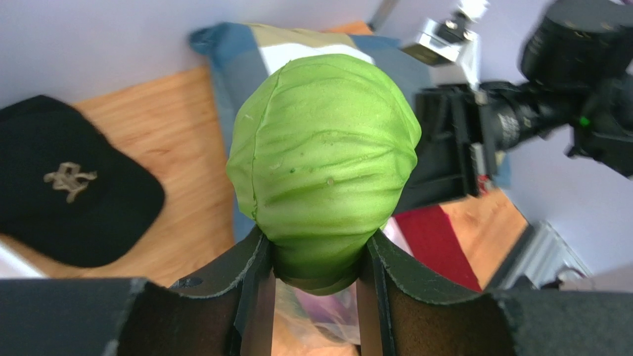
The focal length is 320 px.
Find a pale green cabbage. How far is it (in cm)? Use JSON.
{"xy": [323, 159], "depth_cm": 10.0}
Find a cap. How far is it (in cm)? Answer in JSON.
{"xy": [67, 192], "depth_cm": 39.5}
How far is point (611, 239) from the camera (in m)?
0.765
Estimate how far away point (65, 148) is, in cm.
39.8
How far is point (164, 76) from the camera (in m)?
0.586
